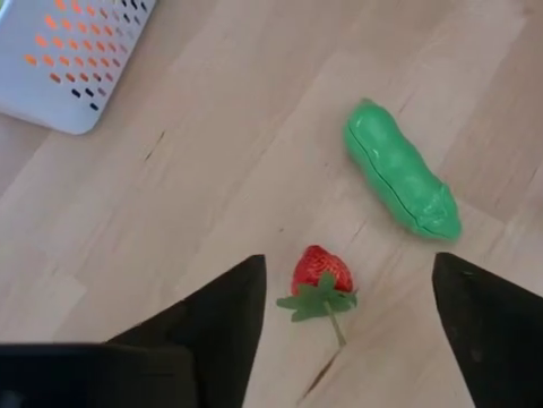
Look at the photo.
If the arm slides the strawberry at (322, 296) to the left in the image, does that move it away from or toward the green pepper at (413, 193)?
Away from.
Which way would a fan aimed from the green pepper at (413, 193) at the strawberry at (322, 296) push the air, left or right as seen by the camera?
Left.
